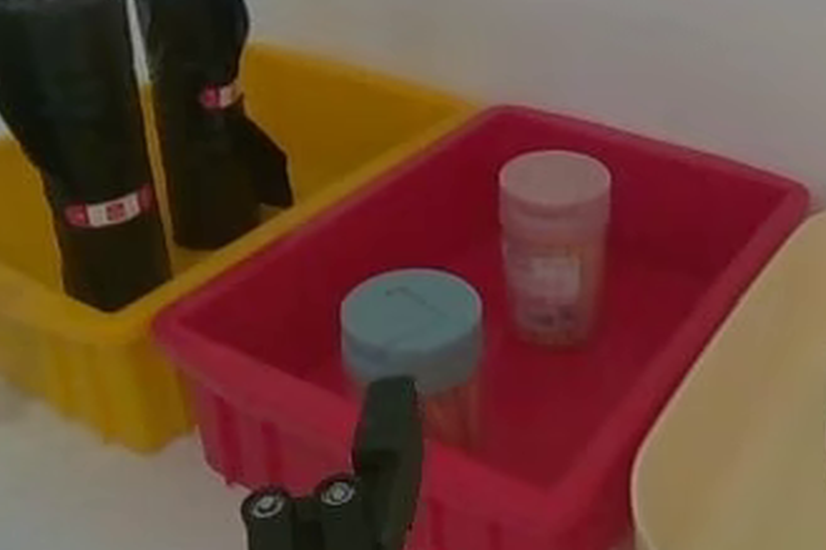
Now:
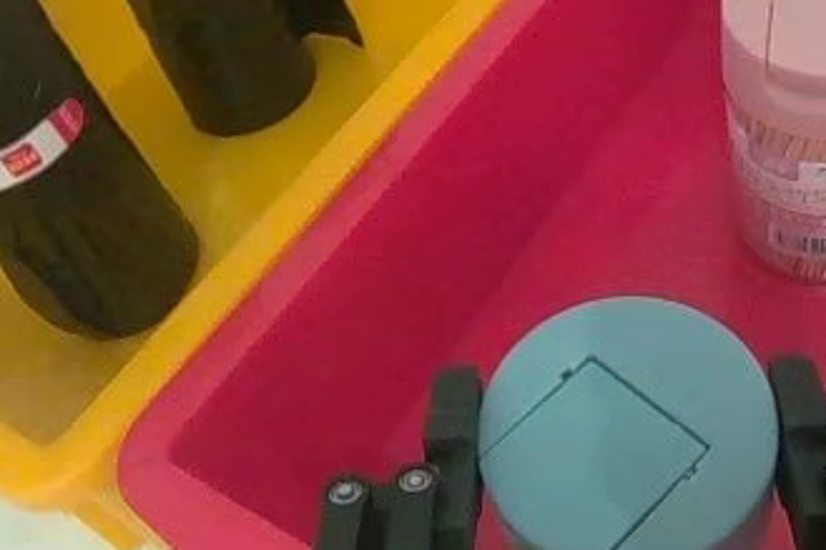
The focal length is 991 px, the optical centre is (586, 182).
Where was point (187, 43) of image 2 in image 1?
[190, 181]
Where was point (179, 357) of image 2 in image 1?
[189, 289]
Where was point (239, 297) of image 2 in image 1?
[224, 270]
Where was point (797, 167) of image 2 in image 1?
[530, 261]
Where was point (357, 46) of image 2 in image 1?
[289, 212]
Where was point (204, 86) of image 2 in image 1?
[192, 212]
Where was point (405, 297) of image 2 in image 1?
[305, 309]
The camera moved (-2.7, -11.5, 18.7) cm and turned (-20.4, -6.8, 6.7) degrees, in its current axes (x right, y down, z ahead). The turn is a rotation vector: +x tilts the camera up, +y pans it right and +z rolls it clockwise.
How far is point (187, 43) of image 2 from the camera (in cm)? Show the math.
Same point in image 1: (190, 181)
Lens distortion: small
With the camera's turn undone = (190, 181) rotated by (20.4, 6.8, -6.7) degrees = (285, -138)
Shift in y = -138 - 43 = -181 px
Pixels from centre = -138 - 182 = -320 px
Depth = (focal length × move down - pixels from centre × move ahead) / shift = (991 × (-11.5) - (-320) × 18.7) / (-181) = (-11396.5 - (-5984)) / (-181) = -5412.5 / (-181) = 29.9 cm
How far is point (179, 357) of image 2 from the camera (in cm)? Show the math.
Same point in image 1: (189, 289)
Lens distortion: small
With the camera's turn undone = (189, 289) rotated by (20.4, 6.8, -6.7) degrees = (309, -28)
Shift in y = -28 - 357 = -385 px
Pixels from centre = -28 - 182 = -210 px
Depth = (focal length × move down - pixels from centre × move ahead) / shift = (991 × (-11.5) - (-210) × 18.7) / (-385) = (-11396.5 - (-3927)) / (-385) = -7469.5 / (-385) = 19.4 cm
